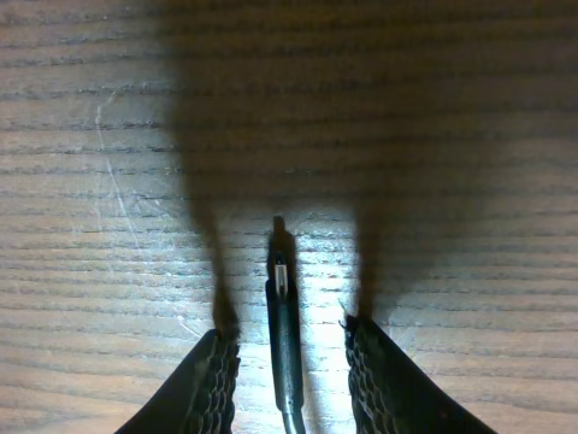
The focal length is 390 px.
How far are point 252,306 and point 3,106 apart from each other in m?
0.065

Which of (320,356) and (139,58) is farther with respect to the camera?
(320,356)

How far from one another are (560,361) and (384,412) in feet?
0.180

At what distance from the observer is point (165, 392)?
2.65 inches

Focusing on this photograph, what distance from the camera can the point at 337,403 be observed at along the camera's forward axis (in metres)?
0.111

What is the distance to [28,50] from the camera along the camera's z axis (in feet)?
0.211

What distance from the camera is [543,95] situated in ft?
0.217

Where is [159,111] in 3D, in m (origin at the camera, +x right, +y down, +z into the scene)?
(-0.023, -0.019, 0.069)

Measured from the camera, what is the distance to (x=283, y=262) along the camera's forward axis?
85 millimetres

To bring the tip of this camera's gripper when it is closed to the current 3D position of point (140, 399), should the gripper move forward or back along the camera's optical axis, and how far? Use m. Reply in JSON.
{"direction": "forward", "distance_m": 0.019}

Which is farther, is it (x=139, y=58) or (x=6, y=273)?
(x=6, y=273)

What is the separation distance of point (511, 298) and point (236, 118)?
0.235 feet

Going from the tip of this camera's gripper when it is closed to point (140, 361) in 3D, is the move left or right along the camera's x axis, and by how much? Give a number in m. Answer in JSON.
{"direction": "left", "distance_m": 0.037}

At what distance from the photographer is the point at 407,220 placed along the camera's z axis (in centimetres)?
7.9

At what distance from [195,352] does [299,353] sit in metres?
0.029

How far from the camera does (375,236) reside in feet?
0.267

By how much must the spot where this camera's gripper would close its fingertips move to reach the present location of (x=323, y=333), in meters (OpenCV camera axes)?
(0.012, -0.006, 0.002)

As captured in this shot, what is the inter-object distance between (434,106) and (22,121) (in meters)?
0.075

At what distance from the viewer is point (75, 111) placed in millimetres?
69

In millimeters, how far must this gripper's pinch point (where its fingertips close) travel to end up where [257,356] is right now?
9

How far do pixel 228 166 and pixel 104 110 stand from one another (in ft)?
0.080

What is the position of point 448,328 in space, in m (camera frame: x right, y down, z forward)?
(0.038, 0.027, 0.094)

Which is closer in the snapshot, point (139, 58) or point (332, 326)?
point (139, 58)

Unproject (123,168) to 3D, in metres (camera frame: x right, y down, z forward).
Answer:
(-0.032, -0.010, 0.075)

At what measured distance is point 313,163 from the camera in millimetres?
74
